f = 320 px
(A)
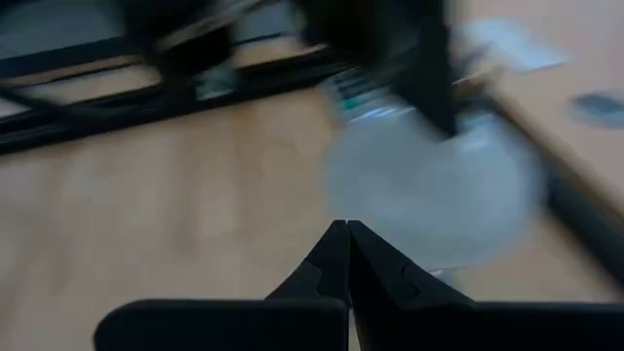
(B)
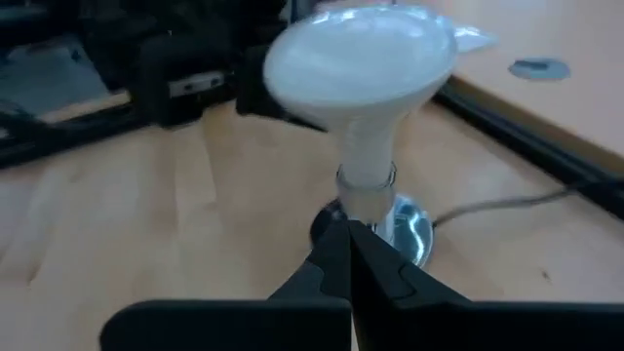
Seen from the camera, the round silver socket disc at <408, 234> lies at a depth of 25.5 centimeters.
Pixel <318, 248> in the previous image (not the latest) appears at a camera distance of 8.1 centimeters.
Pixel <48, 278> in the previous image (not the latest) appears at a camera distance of 30.9 centimeters.
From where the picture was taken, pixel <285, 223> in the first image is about 32.8 centimeters away.
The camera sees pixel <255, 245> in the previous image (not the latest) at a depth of 31.4 centimeters.
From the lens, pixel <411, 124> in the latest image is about 39.0 centimeters away.
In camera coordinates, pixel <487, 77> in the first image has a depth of 46.2 centimeters.
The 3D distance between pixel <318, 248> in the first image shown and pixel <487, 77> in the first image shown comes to 48.4 centimeters.
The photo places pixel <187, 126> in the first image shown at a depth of 45.0 centimeters.
